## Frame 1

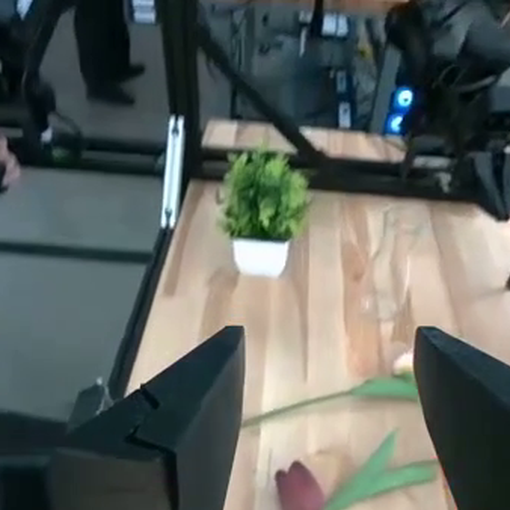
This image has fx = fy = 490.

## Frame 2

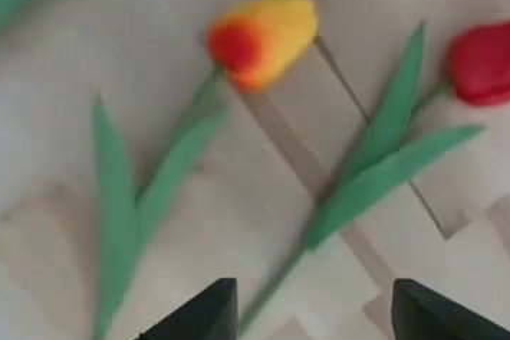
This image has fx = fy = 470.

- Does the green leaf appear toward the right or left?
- Right.
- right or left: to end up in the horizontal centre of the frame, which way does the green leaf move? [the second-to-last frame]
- Left.
